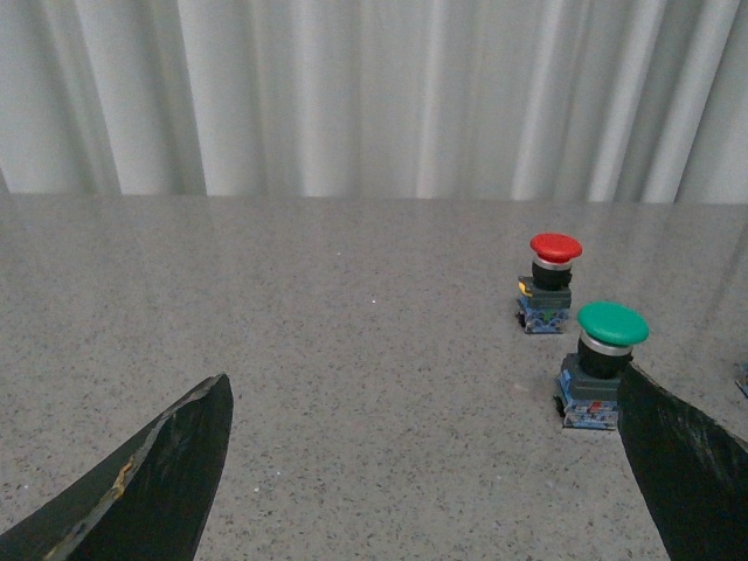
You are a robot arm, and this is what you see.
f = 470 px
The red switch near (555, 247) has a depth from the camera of 13.9 inches.
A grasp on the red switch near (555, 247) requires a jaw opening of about 1.5 inches.
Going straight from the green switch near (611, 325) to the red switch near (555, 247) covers 4.0 inches.
